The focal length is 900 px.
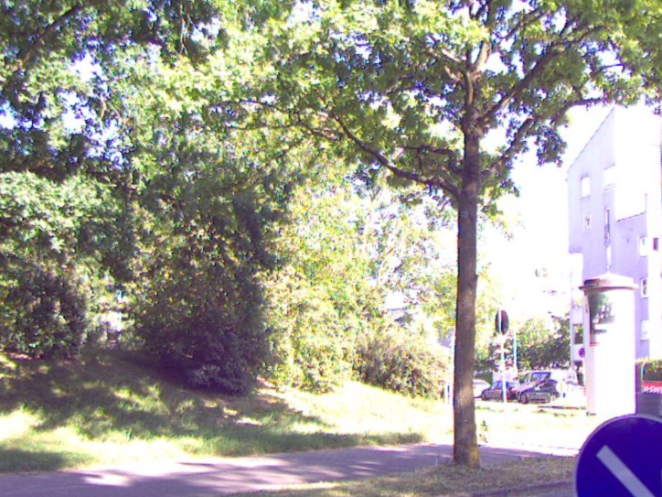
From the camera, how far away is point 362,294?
3374 centimetres

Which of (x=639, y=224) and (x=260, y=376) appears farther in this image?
(x=639, y=224)

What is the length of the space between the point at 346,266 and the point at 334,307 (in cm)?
214

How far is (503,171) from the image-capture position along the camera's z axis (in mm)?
16918

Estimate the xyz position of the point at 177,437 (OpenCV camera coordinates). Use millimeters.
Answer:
(-2957, 3470, 16933)

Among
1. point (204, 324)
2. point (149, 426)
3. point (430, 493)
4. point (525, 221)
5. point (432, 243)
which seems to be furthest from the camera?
point (525, 221)

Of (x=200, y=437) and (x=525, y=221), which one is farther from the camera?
(x=525, y=221)

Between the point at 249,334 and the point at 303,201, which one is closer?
the point at 249,334

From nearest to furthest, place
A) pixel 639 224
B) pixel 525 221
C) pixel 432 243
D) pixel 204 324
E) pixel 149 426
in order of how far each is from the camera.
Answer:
pixel 149 426
pixel 204 324
pixel 432 243
pixel 525 221
pixel 639 224

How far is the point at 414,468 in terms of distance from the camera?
43.8ft

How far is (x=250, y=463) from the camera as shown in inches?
580

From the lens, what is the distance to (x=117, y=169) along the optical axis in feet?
64.5

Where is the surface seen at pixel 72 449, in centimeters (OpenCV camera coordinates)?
(-444, 330, 1499)

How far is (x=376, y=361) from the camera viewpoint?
3154cm

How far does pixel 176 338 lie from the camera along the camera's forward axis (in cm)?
2367

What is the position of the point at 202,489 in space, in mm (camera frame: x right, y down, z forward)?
(-1775, 3180, 12093)

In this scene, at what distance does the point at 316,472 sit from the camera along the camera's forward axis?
539 inches

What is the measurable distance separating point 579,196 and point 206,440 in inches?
2274

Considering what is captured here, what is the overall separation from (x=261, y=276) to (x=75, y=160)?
6.11 metres

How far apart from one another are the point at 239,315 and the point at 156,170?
4495 mm

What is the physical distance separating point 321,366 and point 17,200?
14.0m

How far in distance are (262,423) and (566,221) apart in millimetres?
54877

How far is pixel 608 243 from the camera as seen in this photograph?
6576 centimetres
